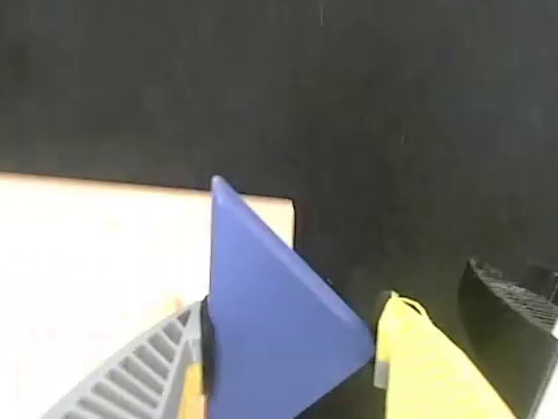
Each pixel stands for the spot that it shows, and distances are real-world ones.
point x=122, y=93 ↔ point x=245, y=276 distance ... 10.8 cm
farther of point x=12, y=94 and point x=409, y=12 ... Point x=409, y=12
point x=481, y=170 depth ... 25.2 cm
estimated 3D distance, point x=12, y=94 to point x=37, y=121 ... 1.1 cm
